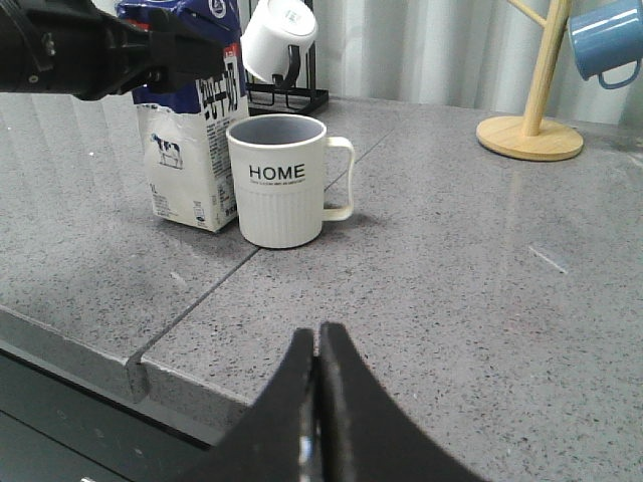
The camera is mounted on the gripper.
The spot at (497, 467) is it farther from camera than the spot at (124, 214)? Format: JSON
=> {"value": false}
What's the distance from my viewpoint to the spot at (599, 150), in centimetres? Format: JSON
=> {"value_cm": 60.5}
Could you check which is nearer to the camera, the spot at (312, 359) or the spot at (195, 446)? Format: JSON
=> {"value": "spot at (312, 359)"}
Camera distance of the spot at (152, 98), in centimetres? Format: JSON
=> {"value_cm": 39.9}
